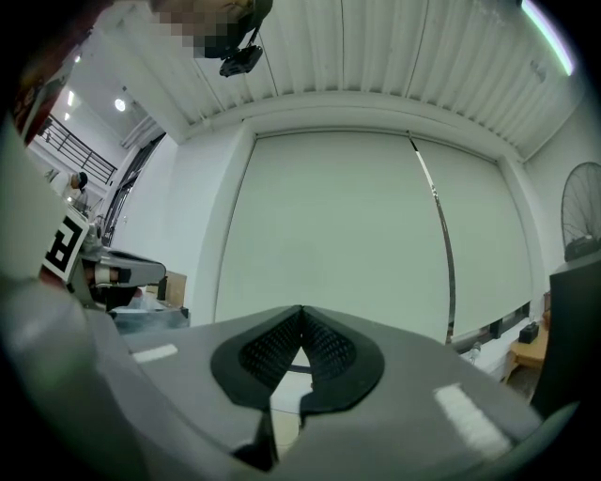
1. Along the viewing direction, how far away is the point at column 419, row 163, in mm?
Somewhere near 1009 mm.
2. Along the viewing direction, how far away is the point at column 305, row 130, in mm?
Somewhere near 1294 mm.
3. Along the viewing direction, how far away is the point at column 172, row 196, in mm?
Somewhere near 1074 mm.
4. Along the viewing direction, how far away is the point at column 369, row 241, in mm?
Somewhere near 887 mm.
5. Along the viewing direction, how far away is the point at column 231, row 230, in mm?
Somewhere near 1063 mm.
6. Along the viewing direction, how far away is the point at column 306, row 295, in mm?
Somewhere near 848 mm.
